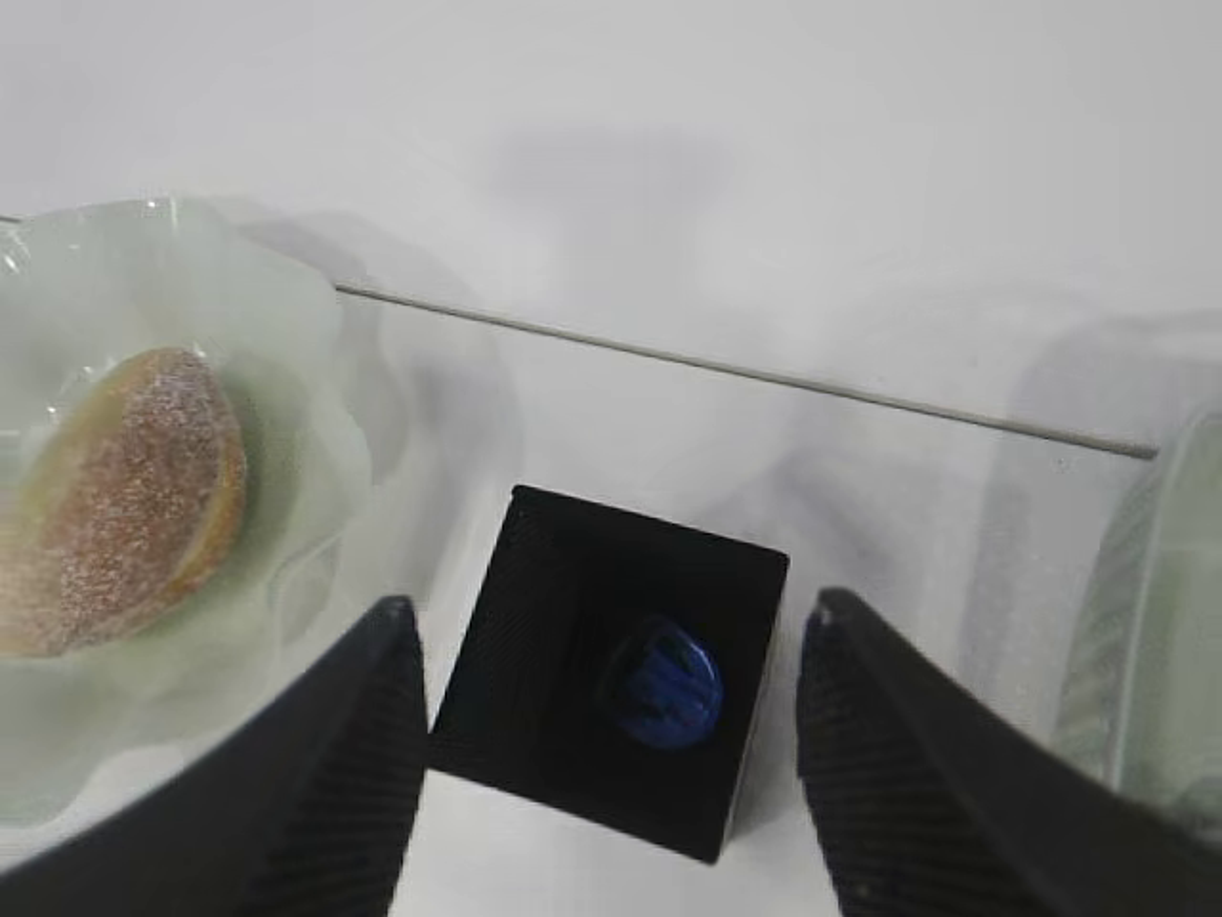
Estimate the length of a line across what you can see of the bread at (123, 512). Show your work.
Physical size ≈ 9.6 cm
Opposite edges: (123, 363), (123, 635)
Apparent size = 635 − 363 = 272 px
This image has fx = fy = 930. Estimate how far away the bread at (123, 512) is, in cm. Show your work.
Depth = focal length × physical size ÷ apparent size = 930 × 9.6 ÷ 272 = 32.8 cm
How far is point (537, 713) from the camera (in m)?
0.28
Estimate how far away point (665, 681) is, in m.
0.30
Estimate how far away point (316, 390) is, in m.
0.33
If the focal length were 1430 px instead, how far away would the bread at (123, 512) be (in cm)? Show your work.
Depth = focal length × physical size ÷ apparent size = 1430 × 9.6 ÷ 272 = 50.5 cm
